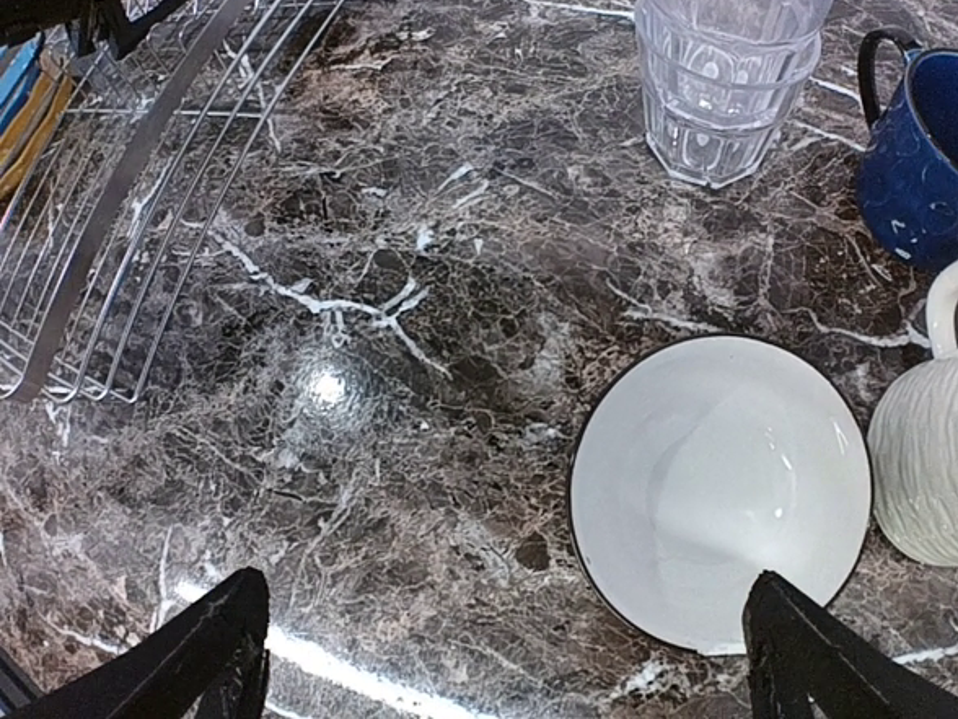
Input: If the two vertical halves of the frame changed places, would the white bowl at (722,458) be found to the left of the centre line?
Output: yes
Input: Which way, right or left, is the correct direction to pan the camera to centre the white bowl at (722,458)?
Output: right
